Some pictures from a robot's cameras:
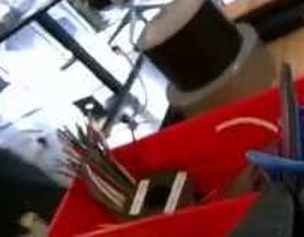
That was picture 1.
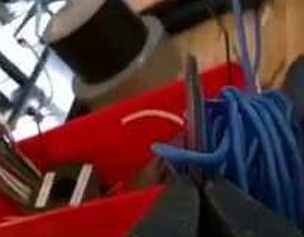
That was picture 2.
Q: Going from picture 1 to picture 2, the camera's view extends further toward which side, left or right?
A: right
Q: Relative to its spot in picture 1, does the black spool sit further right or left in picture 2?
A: left
